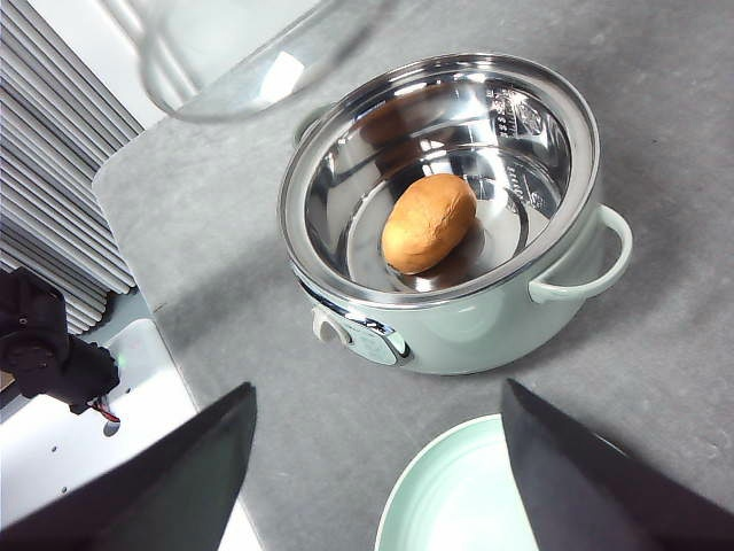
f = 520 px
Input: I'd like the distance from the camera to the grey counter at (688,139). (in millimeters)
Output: Somewhere near 480 millimeters.
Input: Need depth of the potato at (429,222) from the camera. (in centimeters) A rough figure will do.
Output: Around 40 centimeters.
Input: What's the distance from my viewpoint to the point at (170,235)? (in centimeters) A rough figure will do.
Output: Maybe 65 centimeters.
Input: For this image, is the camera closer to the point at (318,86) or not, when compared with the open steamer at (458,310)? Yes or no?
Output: no
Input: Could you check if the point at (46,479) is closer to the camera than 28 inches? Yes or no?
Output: yes
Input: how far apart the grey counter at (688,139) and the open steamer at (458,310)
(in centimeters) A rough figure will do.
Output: Roughly 31 centimeters in a straight line.
